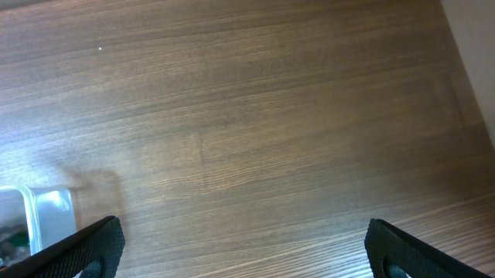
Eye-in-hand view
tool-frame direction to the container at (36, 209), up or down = down
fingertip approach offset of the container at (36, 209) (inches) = 6.6
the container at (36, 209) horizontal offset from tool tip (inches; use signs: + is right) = -10.2
